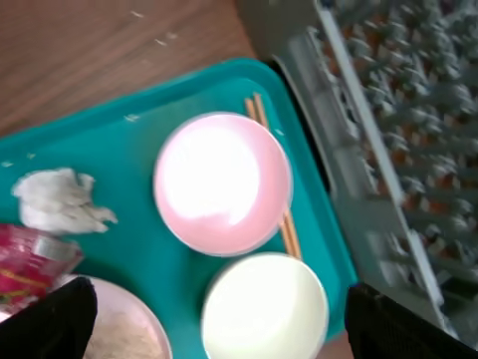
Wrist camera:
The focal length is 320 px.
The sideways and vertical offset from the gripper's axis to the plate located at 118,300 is 9 cm to the left and 15 cm down.
